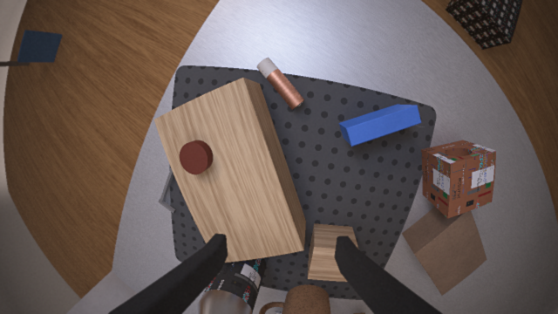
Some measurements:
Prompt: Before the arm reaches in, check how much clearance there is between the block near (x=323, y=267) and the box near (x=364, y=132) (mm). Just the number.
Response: 119

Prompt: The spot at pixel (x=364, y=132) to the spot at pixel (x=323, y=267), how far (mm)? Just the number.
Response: 165

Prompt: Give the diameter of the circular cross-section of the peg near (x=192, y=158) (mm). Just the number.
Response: 32

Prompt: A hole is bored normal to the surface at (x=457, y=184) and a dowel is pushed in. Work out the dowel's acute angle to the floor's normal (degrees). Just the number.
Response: 0

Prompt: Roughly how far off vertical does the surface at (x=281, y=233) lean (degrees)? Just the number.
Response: 90

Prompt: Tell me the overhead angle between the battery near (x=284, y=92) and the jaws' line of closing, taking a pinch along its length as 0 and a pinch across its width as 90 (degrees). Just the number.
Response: 50

